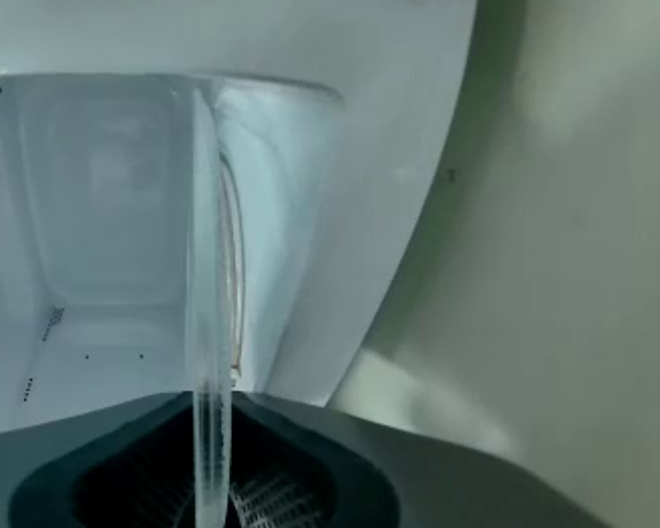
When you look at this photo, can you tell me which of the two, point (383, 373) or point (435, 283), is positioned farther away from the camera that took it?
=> It's point (383, 373).
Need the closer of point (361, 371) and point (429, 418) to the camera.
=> Point (429, 418), it seems.
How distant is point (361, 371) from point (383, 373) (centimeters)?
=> 1.6 centimetres
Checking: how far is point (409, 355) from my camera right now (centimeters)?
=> It's 13.2 centimetres away.
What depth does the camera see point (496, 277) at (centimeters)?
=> About 10.0 centimetres.
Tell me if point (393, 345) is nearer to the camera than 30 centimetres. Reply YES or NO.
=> YES.
